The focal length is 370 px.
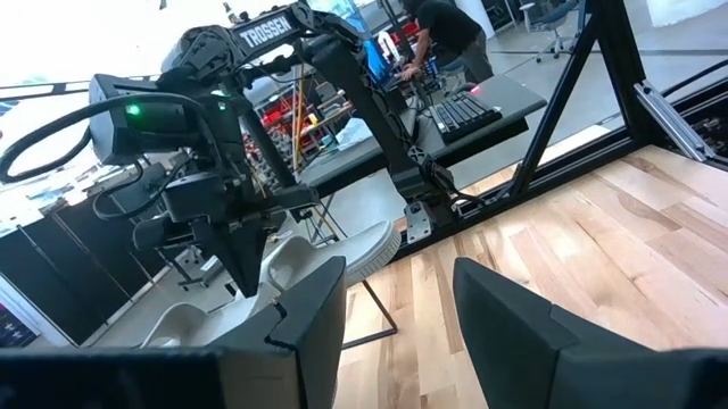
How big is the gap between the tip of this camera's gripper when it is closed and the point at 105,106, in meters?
0.314

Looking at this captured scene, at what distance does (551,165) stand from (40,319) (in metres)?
4.771

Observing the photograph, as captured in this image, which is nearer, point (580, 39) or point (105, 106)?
point (105, 106)

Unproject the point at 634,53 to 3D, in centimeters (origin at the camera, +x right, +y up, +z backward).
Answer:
(41.1, 23.8, -56.1)

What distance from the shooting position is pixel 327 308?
7.6 centimetres

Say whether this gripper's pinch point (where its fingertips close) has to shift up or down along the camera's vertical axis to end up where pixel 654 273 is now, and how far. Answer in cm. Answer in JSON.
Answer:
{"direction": "down", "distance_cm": 5.3}

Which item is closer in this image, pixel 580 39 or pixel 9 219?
pixel 580 39

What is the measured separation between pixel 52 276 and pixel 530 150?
187.04 inches

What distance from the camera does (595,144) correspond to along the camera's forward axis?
2.180ft

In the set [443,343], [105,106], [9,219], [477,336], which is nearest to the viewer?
[477,336]

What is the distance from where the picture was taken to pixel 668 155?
1.833 ft

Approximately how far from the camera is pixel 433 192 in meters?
0.665

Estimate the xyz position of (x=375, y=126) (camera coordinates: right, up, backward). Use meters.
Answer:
(0.014, 0.135, -0.614)

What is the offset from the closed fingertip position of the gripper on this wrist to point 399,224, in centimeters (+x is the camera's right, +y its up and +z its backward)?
(6.2, -1.7, -70.8)

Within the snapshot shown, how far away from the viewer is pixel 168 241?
1.215ft

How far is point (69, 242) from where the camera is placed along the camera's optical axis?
12.748 feet

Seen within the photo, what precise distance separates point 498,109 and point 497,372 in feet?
3.231

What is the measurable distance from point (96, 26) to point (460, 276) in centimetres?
408.9

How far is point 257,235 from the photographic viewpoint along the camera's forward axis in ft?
1.234

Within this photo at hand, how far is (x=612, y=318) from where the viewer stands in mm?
383

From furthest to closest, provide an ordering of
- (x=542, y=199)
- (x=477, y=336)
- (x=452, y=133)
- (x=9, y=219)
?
(x=9, y=219) > (x=452, y=133) > (x=542, y=199) > (x=477, y=336)

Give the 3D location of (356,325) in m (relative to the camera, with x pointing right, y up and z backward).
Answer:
(-0.018, -0.195, -0.610)

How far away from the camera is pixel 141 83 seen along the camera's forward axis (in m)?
0.343

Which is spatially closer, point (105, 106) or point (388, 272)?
point (105, 106)

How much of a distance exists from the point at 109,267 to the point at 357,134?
4183 mm

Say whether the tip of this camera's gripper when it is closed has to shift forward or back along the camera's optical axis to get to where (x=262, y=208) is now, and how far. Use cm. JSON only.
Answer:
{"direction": "forward", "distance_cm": 26.0}

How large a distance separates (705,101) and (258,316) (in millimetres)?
812
